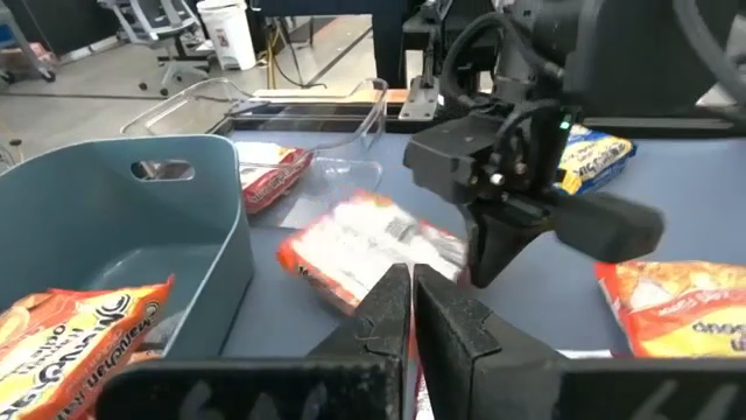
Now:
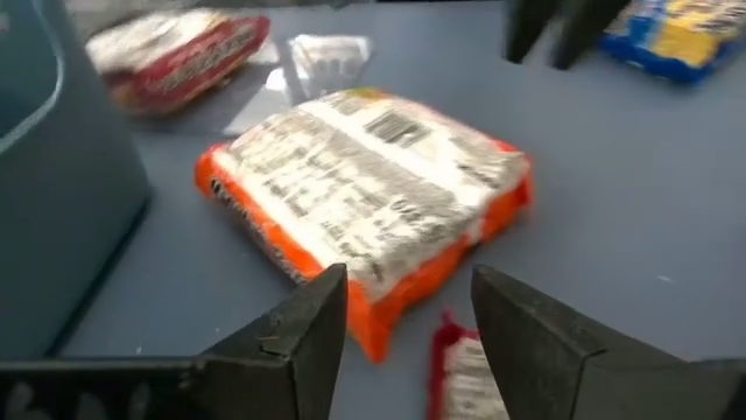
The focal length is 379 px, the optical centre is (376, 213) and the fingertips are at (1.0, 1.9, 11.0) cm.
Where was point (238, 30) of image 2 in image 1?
[296, 163]
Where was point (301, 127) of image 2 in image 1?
[343, 228]
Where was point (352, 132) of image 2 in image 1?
[373, 231]
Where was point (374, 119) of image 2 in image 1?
[386, 224]
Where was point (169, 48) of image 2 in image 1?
[259, 174]
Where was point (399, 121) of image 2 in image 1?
[400, 225]
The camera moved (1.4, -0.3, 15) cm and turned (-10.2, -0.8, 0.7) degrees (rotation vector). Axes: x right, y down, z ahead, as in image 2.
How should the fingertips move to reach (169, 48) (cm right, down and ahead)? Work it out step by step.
Same point in image 1: (259, 174)
Lens distortion: small
Without the rotation = (259, 174) rotated by (10.2, 0.8, -0.7) degrees = (260, 106)
Parallax in x = 260 - 169 = 91 px
Pixels from centre = 260 - 376 = -116 px
Depth = (focal length * move right - pixels from centre * move ahead) / parallax = (379 * 1.4 - (-116) * 15) / 91 = (530.6 - (-1740)) / 91 = 2270.6 / 91 = 25.0 cm
Right of the camera ~ -13.9 cm
Down from the camera ~ -11.0 cm
From the fingertips = (right, down, depth) - fingertips = (-13.9, -11.0, 25.0) - (1.0, 1.9, 11.0) = (-14.9, -12.9, 14.0) cm
Between the fingers? no
